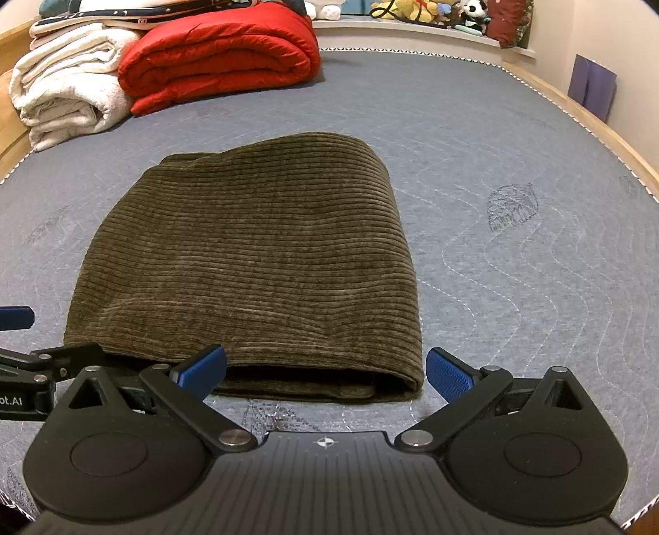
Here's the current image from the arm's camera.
Q1. Looking at this photo, what's the depth of the folded pants located at (255, 264)? (in centimetres)
A1. Roughly 21.4 cm.

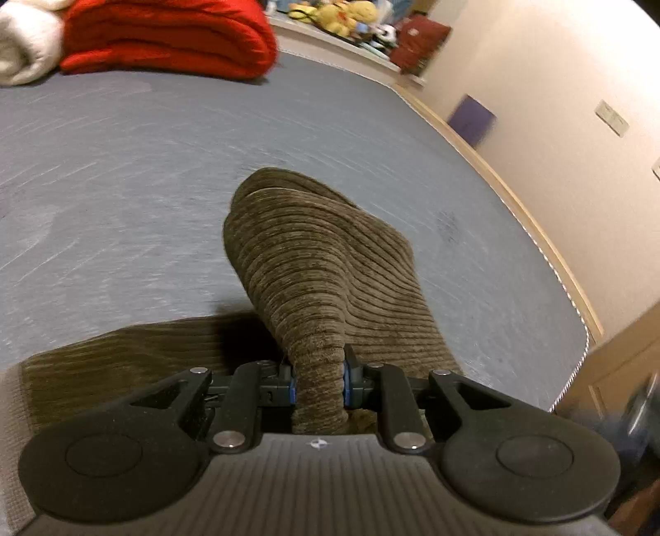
Q2. Looking at this photo, what's the depth of the spot at (85, 99)? (in centimetres)
A2. Roughly 40.5 cm.

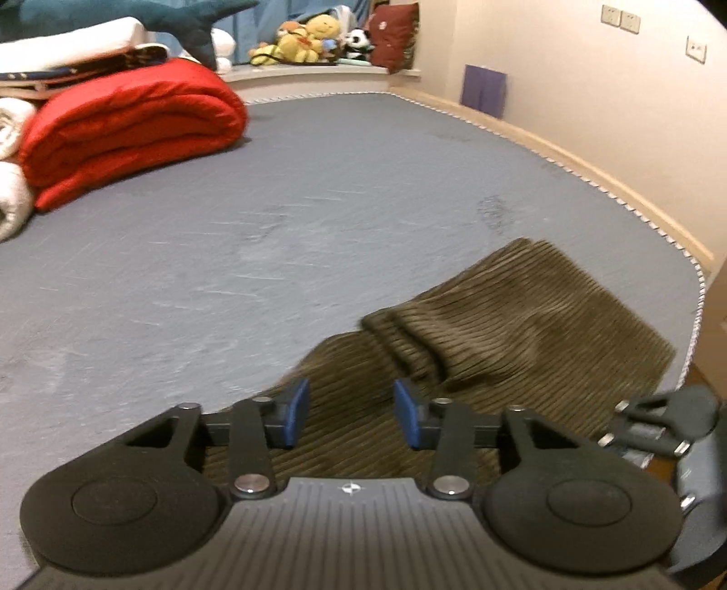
Q3. Looking at this photo, what's the depth of the grey bed located at (272, 218)? (in centimetres)
A3. Roughly 52.4 cm.

